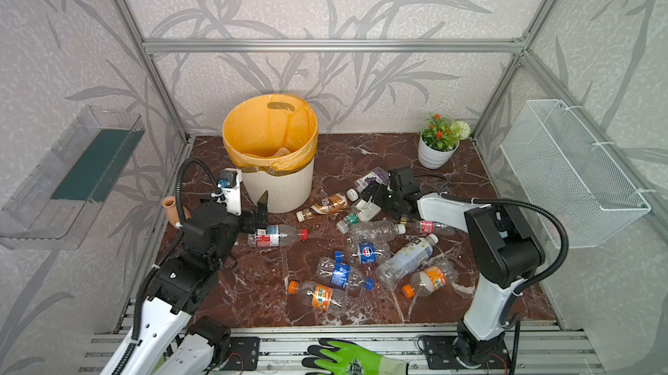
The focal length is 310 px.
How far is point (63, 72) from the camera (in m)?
0.691
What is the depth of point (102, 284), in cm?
81.2
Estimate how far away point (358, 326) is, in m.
0.801
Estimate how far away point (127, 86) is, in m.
0.921
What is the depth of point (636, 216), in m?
0.612
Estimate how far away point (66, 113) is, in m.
0.700
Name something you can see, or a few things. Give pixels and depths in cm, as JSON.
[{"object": "brown Nescafe coffee bottle", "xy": [336, 204], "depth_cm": 96.4}, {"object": "potted plant red flowers", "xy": [440, 137], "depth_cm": 101.3}, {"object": "green black work glove", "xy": [350, 365], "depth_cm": 71.7}, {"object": "orange Fanta bottle front", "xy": [319, 295], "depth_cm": 78.6}, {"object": "Pepsi bottle blue cap", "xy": [365, 252], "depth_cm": 85.9}, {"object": "yellow plastic bin liner", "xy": [278, 133], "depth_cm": 103.0}]
